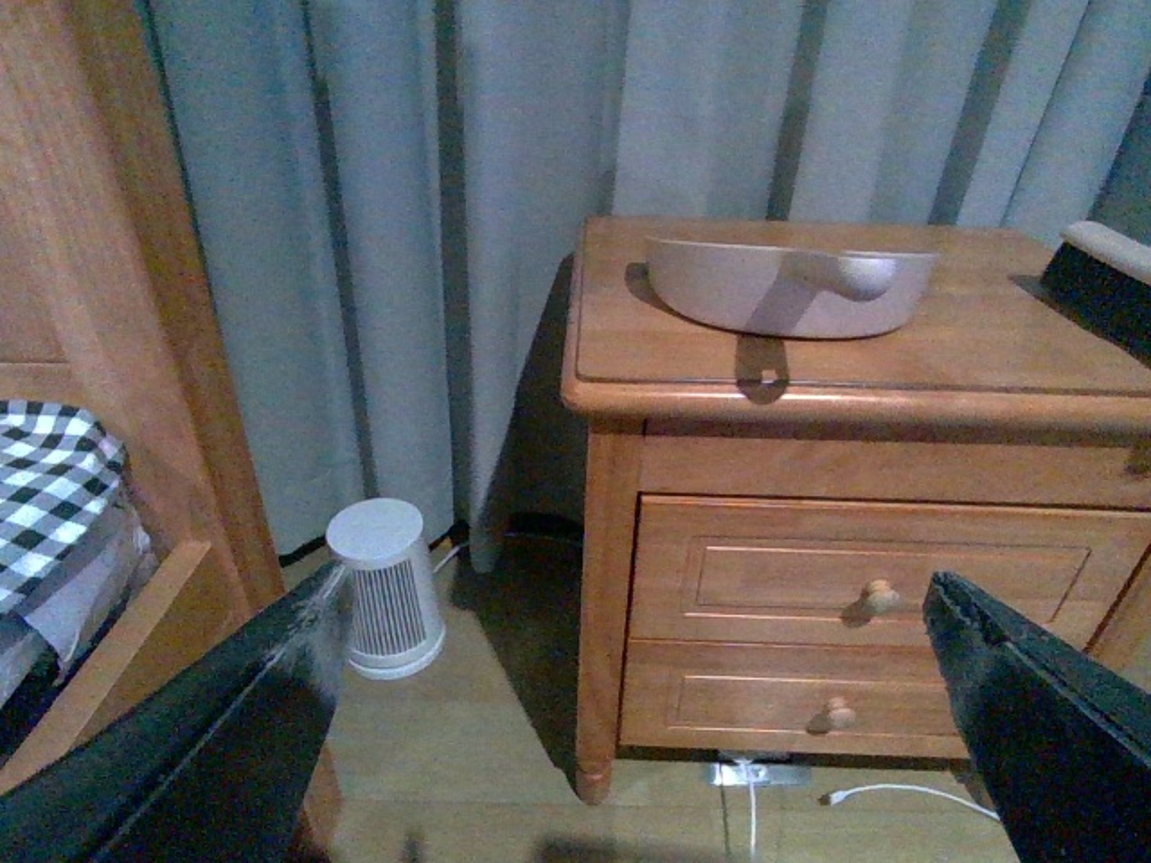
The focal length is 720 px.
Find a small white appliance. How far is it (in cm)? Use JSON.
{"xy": [383, 587], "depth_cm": 79.2}
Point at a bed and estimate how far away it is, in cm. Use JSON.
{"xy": [54, 486], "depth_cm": 34.2}
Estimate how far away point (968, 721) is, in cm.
9.2
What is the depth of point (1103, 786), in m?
0.07
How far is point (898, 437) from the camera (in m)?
0.47
